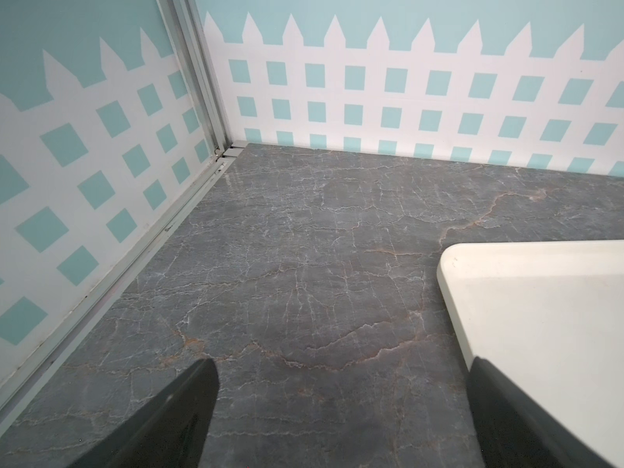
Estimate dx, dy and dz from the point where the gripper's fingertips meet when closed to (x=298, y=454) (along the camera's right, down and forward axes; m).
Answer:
(-0.018, 0.076, 0.067)

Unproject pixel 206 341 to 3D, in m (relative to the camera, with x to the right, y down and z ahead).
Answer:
(-0.080, 0.078, 0.216)

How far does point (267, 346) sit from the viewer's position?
0.209m

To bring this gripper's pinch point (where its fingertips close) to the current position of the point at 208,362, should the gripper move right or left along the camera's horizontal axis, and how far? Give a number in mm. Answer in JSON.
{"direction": "left", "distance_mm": 47}

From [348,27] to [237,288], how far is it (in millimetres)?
334

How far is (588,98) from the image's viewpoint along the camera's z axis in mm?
312

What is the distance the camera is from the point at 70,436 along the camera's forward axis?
183mm

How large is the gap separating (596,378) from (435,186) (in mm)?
229

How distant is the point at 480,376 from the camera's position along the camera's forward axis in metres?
0.083

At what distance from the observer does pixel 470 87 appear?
34.0 centimetres

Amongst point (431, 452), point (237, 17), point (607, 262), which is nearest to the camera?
point (431, 452)

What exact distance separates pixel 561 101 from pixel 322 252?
38.6 centimetres

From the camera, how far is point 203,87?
1.350ft

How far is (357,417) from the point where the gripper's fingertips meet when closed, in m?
0.100

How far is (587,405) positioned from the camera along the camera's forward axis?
0.511 feet

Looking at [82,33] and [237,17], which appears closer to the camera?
[82,33]

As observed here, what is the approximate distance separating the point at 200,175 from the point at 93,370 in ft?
0.877

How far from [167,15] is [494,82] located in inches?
17.33

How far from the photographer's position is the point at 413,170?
35.7cm

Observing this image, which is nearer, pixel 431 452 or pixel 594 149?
pixel 431 452

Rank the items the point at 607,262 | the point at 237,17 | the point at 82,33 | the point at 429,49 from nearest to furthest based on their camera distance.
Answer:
the point at 607,262 → the point at 82,33 → the point at 429,49 → the point at 237,17

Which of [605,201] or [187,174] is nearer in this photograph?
[605,201]

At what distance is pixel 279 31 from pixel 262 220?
9.86 inches

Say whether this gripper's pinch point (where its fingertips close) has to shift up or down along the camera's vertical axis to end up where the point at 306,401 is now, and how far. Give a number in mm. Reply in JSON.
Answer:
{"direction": "down", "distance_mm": 58}

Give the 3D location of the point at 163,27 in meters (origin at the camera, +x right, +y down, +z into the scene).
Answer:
(-0.193, -0.254, 0.360)

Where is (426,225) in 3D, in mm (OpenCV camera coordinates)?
(131, -9, 284)

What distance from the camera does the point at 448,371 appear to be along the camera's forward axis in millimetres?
182
